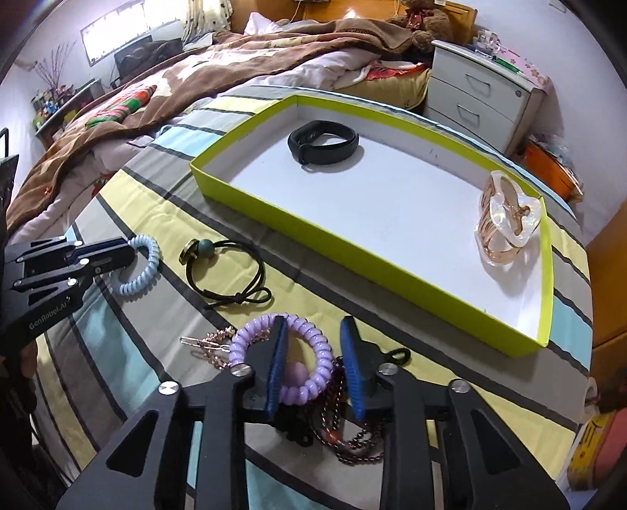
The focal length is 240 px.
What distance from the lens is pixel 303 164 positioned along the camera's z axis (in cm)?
19.5

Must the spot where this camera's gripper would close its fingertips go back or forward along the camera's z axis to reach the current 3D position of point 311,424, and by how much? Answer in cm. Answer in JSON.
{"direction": "back", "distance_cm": 2.5}

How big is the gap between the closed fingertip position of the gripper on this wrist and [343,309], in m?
0.02

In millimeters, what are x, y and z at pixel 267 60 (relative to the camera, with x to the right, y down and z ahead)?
(-159, -733, 630)

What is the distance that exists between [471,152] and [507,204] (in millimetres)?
68

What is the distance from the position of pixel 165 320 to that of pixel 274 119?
21.0 cm

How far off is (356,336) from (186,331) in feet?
0.34

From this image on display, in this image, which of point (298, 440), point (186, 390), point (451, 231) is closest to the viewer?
point (186, 390)

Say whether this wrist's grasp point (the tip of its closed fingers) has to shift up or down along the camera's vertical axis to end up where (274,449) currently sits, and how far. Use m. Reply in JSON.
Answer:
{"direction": "down", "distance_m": 0.061}

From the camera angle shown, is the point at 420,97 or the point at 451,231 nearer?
the point at 451,231

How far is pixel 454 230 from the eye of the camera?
0.517 ft

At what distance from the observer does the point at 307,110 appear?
0.23 m

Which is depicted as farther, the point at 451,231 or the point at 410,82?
the point at 410,82

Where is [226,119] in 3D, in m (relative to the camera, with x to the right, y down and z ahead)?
(-0.111, -0.188, 0.260)

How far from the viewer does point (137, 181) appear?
0.694 feet

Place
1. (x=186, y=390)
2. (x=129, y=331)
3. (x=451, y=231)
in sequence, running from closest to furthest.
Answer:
(x=186, y=390) → (x=129, y=331) → (x=451, y=231)

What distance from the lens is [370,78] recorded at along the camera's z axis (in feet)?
2.04

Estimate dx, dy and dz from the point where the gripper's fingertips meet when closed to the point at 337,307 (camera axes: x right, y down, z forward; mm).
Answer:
(13, -11, 7)

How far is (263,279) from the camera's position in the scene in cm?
14.7

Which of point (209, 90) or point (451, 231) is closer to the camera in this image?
point (451, 231)

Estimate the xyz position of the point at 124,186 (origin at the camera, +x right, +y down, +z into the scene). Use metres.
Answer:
(-0.224, -0.092, 0.212)

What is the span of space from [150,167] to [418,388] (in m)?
0.32

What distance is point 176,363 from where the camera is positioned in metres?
0.12

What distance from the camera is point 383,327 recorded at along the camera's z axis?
12.9 cm

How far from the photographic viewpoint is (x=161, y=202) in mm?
189

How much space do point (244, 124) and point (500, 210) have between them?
218 millimetres

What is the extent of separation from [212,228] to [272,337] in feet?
0.36
